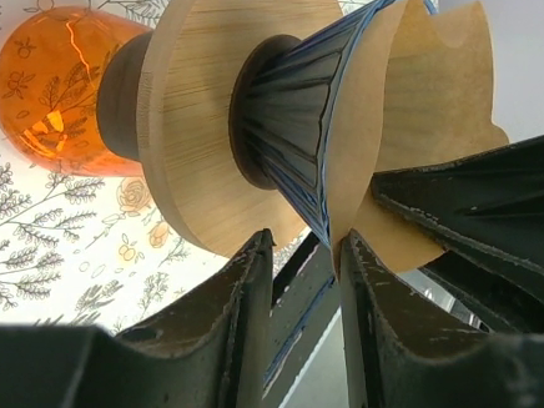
> Say whether the brown coffee filter at (428, 86) is less than 42 millimeters from the pincer tips.
(1) Yes
(2) No
2
> Say whether the orange carafe at (53, 86) is less than 300 millimeters from the pincer tips.
(1) Yes
(2) No
1
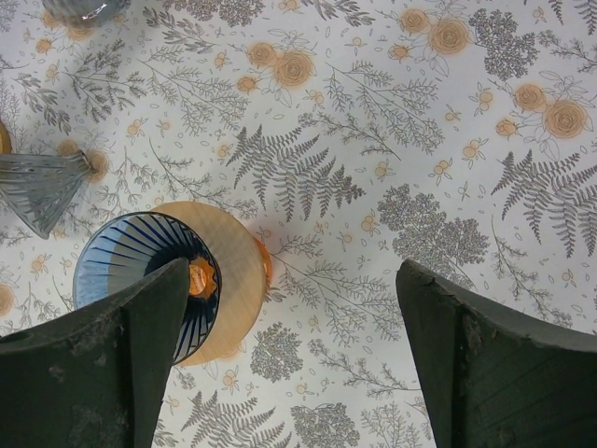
> Say whether the grey dripper at (37, 187) is less than 200 millimeters from the pincer tips.
(1) No
(2) Yes
1
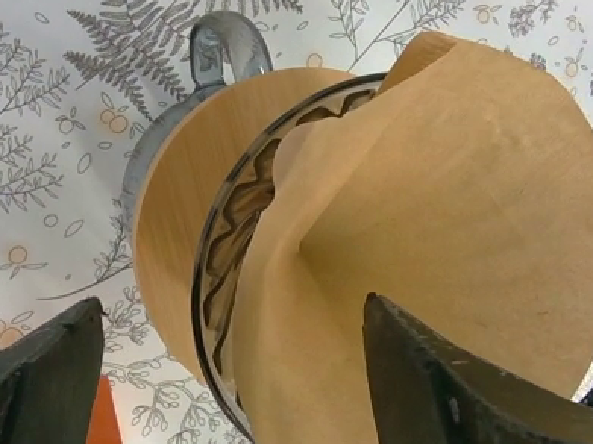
> Say whether the dripper at (175, 211) is less than 100 millimeters from the pincer tips.
(1) Yes
(2) No
1
